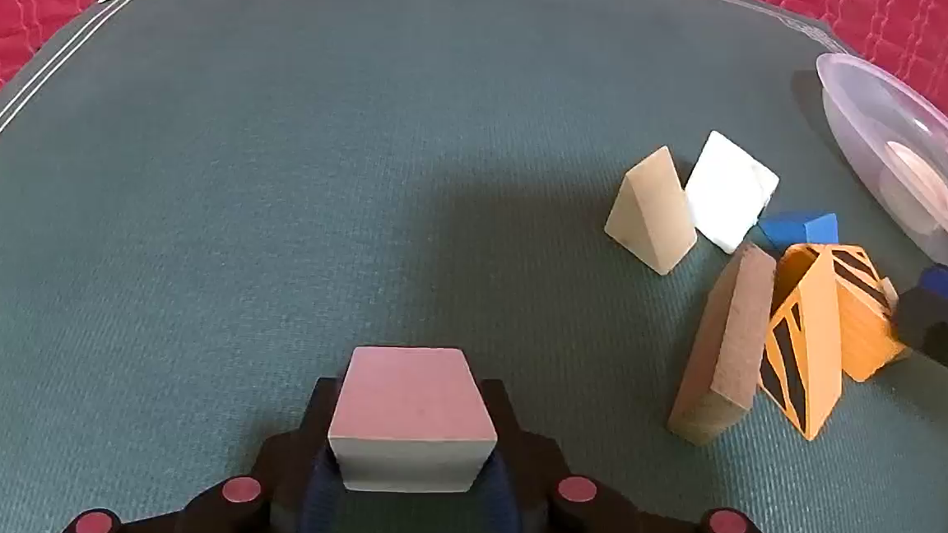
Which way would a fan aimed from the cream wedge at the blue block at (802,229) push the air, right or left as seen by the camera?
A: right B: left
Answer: A
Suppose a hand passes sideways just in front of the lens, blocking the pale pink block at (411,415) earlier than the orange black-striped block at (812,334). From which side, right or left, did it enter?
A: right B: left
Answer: B
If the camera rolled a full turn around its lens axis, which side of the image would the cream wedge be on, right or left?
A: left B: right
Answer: B
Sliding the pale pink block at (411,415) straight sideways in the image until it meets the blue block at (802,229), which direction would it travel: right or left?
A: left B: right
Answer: B
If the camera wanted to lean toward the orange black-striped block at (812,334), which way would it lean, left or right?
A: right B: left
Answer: A
